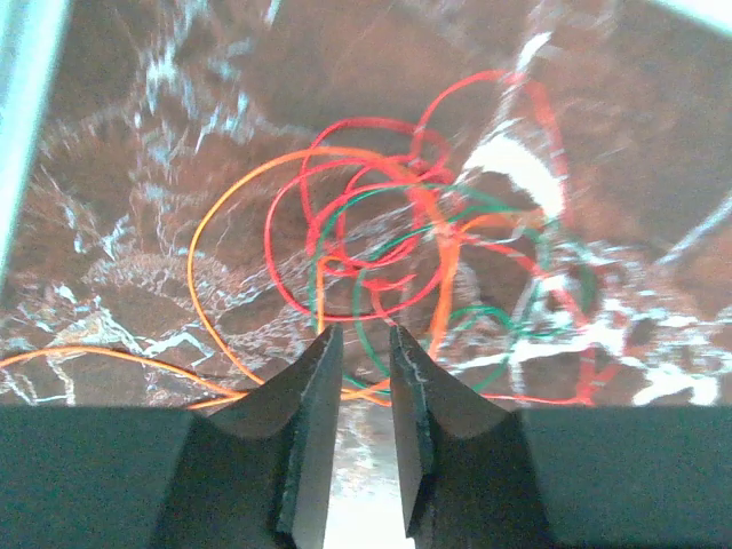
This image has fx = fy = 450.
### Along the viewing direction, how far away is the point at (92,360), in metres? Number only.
0.217

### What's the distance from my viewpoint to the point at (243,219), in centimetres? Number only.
22.4

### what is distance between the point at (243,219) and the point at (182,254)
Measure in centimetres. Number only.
3.4

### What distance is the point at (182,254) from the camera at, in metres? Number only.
0.220

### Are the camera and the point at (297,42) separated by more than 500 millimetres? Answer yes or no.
No.

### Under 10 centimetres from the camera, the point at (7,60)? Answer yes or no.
No.

